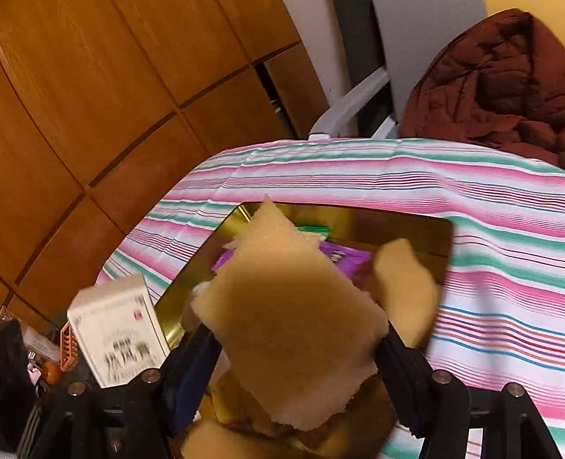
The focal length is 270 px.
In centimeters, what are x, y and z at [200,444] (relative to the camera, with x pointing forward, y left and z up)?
(14.5, 6.2, -15.2)

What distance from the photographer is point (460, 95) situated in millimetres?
573

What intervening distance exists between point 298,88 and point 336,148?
876 mm

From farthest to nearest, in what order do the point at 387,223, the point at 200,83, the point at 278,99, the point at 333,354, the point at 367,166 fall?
the point at 278,99 → the point at 200,83 → the point at 367,166 → the point at 387,223 → the point at 333,354

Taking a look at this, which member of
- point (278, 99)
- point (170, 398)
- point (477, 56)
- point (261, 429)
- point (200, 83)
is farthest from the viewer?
point (278, 99)

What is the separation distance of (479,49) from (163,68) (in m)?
0.93

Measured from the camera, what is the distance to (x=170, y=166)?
32.32 inches

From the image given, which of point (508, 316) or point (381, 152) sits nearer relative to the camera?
point (508, 316)

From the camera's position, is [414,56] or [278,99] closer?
[414,56]

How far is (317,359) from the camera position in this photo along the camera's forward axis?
0.10 m

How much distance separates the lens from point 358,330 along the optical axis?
9.3 cm

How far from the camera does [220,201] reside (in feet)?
1.70

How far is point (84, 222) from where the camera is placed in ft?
2.07

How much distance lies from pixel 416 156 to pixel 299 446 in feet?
1.25

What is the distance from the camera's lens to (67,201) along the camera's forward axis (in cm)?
58.1

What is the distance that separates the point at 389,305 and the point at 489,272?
0.12 metres

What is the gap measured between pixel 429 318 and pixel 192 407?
155 millimetres

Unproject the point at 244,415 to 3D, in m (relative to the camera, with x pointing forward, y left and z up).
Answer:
(0.154, 0.028, -0.126)

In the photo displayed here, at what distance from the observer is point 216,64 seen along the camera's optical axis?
849 millimetres

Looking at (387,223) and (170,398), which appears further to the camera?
(387,223)

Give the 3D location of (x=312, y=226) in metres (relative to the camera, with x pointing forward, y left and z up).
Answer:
(0.323, -0.036, 0.004)

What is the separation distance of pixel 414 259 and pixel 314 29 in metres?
1.33

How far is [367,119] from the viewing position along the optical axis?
100.6 centimetres
